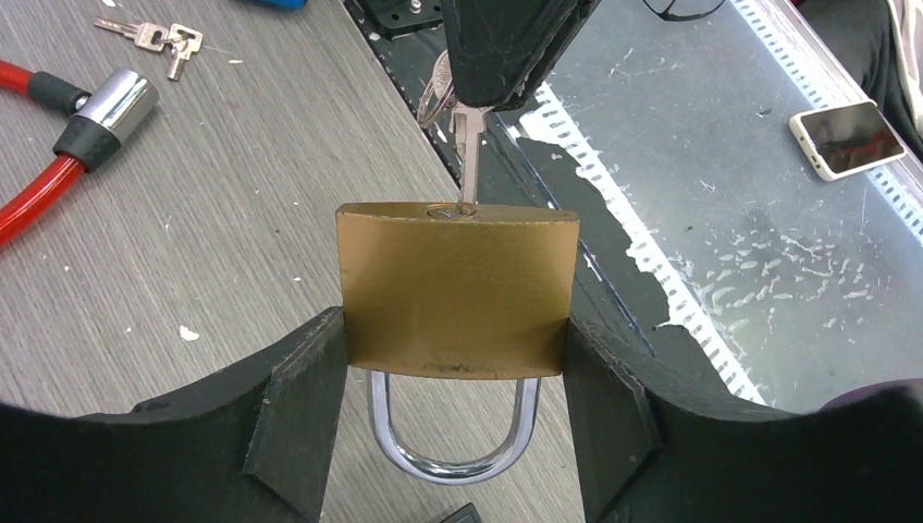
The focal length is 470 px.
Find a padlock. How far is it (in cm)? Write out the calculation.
Pixel: (456, 277)
Edge pixels: (342, 287), (570, 294)
Size in the image = √((570 − 342)² + (294 − 287)²) = 228 px
Real size ≈ 6.4 cm
Distance from the camera = focal length × real size / size in the image = 470 × 6.4 / 228 = 13.2 cm
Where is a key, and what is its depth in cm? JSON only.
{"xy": [148, 33], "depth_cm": 29.6}
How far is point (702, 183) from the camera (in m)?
0.423
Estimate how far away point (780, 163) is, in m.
0.474
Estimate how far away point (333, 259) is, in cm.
28.8
